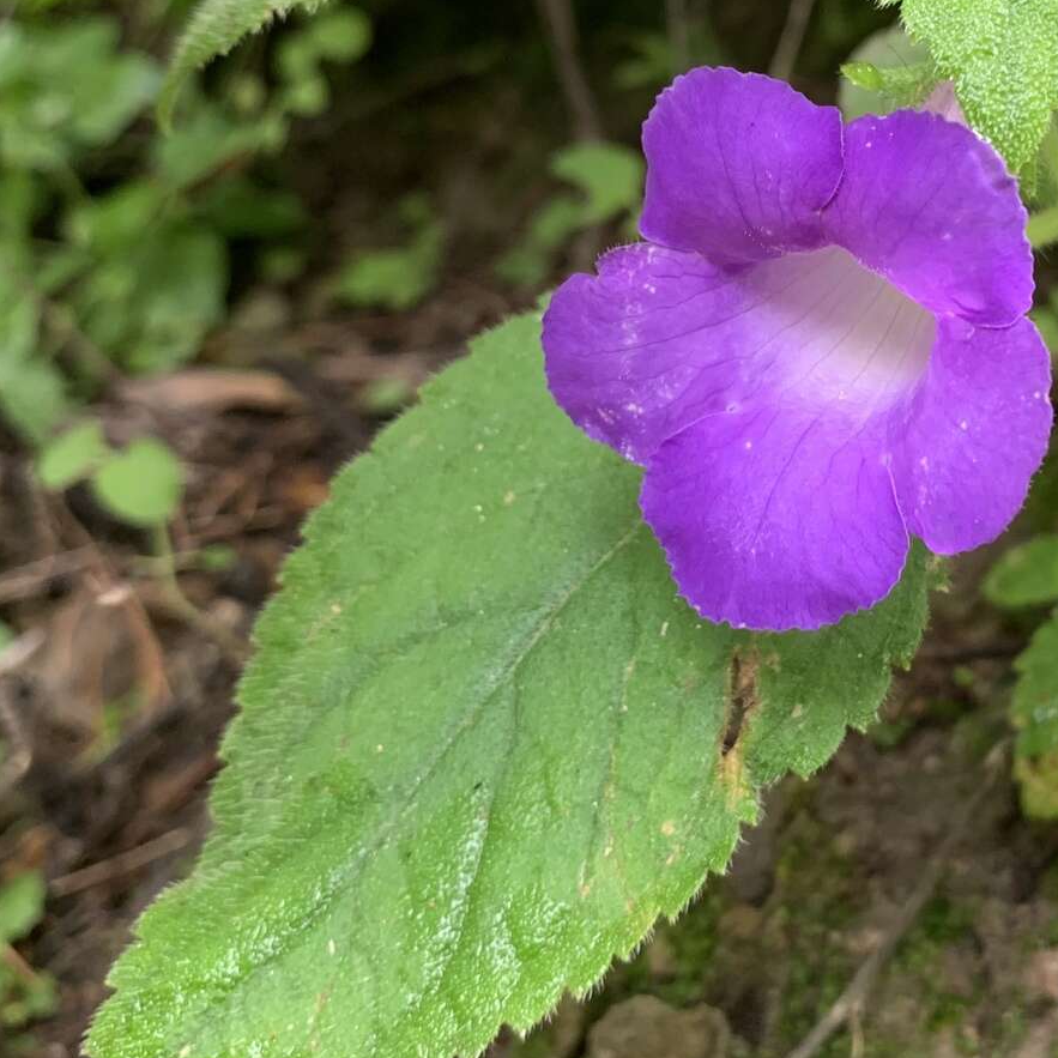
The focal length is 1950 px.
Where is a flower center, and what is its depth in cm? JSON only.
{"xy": [840, 327], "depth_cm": 15.8}
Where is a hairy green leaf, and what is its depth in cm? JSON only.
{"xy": [454, 774], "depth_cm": 15.0}
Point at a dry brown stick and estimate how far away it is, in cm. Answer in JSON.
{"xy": [835, 1008], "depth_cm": 18.0}
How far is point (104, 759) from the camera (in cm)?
24.6
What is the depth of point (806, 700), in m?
0.15
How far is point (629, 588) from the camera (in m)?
0.16
